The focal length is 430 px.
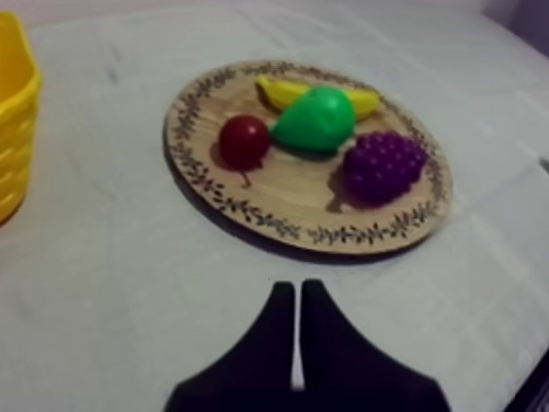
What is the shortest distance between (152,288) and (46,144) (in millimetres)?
203

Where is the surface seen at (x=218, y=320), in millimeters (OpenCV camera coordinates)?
(-41, 83, 301)

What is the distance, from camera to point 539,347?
1.094ft

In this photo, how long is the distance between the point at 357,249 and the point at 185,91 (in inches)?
10.50

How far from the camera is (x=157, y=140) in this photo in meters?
0.419

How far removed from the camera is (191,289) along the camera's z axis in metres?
0.314

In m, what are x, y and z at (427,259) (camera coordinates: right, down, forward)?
(0.146, 0.051, 0.383)

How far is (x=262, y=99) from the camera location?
506 mm

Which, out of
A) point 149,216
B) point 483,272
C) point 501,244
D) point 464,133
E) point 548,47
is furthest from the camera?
point 548,47

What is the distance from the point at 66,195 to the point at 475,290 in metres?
0.388

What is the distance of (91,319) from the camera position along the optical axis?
0.277 meters

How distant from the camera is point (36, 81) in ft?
0.870

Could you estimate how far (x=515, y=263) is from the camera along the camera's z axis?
1.328ft

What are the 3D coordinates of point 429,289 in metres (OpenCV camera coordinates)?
(0.138, 0.075, 0.357)

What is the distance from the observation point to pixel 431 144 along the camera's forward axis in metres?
0.501

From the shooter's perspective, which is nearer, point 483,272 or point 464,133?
point 483,272

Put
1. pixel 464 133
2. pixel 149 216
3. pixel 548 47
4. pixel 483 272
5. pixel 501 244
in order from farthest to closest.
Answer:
pixel 548 47, pixel 464 133, pixel 501 244, pixel 483 272, pixel 149 216

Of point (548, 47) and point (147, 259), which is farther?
point (548, 47)

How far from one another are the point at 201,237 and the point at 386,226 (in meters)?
0.170

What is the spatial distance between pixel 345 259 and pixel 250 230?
8.6cm

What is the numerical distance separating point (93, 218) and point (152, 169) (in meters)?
0.079

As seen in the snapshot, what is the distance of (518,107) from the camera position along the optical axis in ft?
2.293
